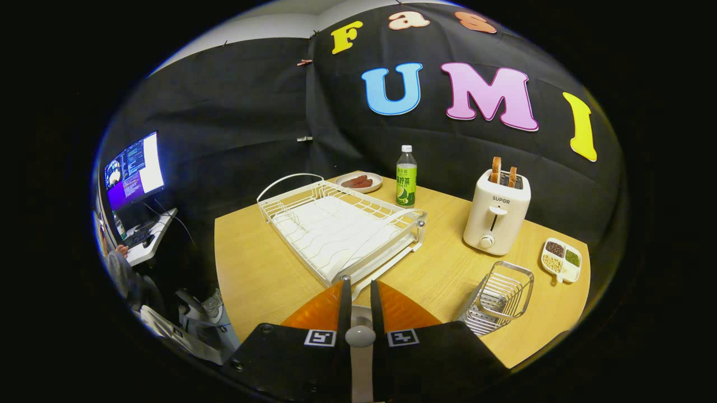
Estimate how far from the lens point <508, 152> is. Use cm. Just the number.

45.2

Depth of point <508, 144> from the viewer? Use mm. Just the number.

440

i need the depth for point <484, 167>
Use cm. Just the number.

53.7

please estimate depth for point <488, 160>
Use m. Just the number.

0.517

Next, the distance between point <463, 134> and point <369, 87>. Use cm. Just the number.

48.0

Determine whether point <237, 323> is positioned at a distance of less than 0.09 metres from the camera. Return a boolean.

False

